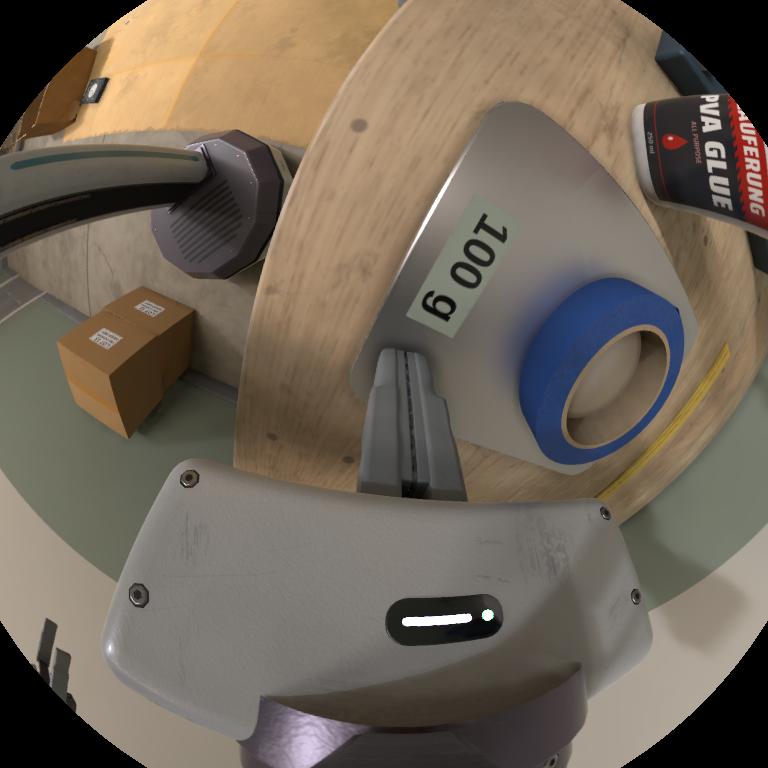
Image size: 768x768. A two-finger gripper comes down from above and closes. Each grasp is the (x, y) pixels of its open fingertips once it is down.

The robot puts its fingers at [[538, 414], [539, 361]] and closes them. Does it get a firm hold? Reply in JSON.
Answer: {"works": false, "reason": "too_narrow"}

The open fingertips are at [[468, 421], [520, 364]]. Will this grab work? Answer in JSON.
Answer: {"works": false, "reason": "finger_hits_object"}

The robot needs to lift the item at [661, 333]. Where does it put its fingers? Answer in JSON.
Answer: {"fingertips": [[530, 449], [576, 405]]}

